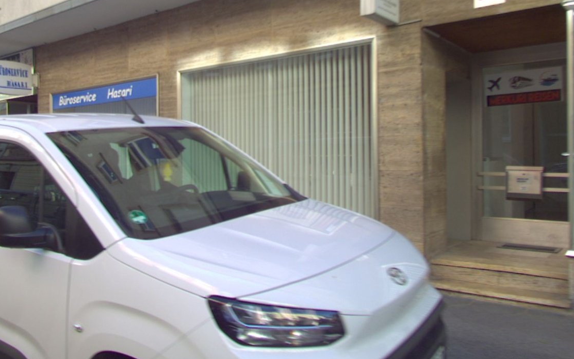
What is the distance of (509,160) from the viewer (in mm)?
8200

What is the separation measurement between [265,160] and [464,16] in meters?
2.89

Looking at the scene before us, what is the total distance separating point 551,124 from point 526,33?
4.90 metres

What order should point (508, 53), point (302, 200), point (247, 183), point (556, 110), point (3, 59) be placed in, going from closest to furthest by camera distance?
1. point (302, 200)
2. point (247, 183)
3. point (508, 53)
4. point (3, 59)
5. point (556, 110)

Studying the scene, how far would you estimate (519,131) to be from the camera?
6726mm

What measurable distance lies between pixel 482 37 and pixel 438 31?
4.23 feet

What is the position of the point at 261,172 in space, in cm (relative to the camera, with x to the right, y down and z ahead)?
(-17, -5, 322)

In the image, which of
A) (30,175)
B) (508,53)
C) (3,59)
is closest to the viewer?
(30,175)

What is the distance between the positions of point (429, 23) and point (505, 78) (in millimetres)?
1849

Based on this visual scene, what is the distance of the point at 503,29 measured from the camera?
6.66 m

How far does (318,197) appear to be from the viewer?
3169 mm

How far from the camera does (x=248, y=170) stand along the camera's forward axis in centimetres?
335

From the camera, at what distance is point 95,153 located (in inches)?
93.6

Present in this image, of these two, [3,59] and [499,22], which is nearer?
[499,22]

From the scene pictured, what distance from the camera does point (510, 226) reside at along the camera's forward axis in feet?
22.4

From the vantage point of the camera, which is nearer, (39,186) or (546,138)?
(39,186)

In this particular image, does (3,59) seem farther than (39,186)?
Yes

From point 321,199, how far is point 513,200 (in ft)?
19.6

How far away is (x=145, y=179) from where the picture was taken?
96.9 inches

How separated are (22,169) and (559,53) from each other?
6100mm

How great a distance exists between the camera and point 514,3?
199 inches

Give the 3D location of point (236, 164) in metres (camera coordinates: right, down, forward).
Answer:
(-0.33, -0.10, 3.26)

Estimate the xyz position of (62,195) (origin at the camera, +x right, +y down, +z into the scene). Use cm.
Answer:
(-164, 12, 355)
